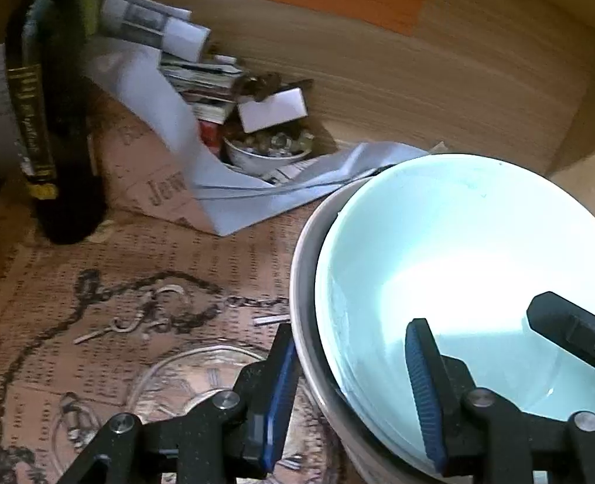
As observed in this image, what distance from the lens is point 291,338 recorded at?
10.6 centimetres

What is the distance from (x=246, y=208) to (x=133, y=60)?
18.4 centimetres

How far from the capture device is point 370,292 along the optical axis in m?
0.148

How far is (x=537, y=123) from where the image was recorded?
45.1cm

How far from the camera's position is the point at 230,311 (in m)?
0.261

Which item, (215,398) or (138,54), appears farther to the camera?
(138,54)

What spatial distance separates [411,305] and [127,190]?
268 mm

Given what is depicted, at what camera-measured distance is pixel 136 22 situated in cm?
26.0

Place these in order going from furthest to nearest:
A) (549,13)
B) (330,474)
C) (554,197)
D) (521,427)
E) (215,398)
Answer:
1. (549,13)
2. (330,474)
3. (554,197)
4. (215,398)
5. (521,427)

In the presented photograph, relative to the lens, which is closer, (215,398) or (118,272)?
(215,398)

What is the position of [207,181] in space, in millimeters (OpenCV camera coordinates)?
(-95, -61, 362)

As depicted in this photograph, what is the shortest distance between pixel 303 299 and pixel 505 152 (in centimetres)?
52.2

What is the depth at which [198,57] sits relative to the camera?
11.77 inches

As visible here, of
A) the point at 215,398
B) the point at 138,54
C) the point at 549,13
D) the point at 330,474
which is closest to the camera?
the point at 215,398

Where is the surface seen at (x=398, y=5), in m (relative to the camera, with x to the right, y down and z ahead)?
(0.114, -0.293, 0.361)

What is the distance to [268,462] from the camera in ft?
0.226

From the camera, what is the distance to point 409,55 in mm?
404

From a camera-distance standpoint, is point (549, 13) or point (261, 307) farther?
point (549, 13)

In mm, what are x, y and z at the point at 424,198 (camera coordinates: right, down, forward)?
(60, -21, 162)

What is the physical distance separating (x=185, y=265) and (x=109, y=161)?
0.407 feet

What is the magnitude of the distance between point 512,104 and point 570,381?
0.462 meters

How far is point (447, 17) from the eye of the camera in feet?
1.198

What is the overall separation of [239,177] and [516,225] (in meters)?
0.285
